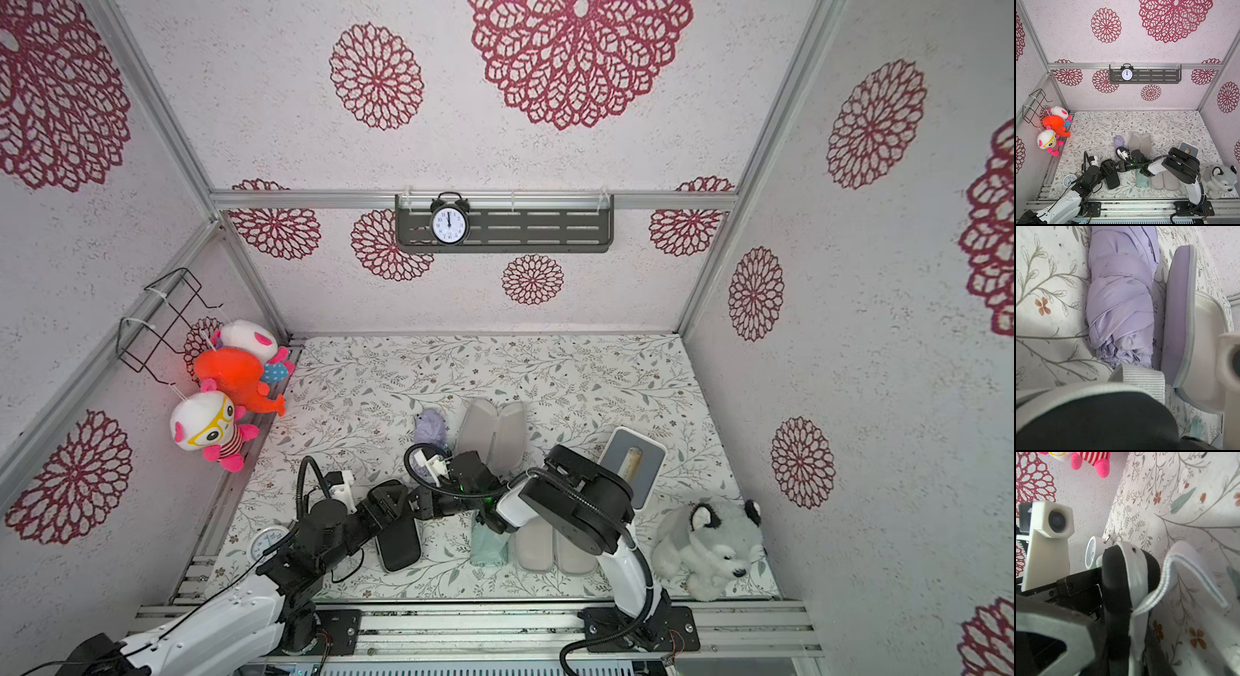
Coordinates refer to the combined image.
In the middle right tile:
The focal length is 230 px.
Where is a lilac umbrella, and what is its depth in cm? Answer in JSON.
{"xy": [1120, 289], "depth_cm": 16.3}
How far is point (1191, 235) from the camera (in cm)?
49.9
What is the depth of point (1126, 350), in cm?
16.2
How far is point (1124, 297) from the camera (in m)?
0.16
